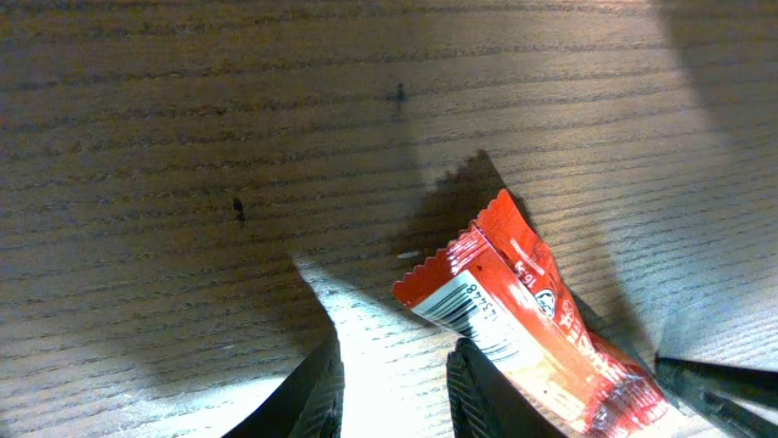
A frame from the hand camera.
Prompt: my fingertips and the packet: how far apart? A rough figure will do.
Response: The gap from the gripper tips to the packet is around 3 cm.

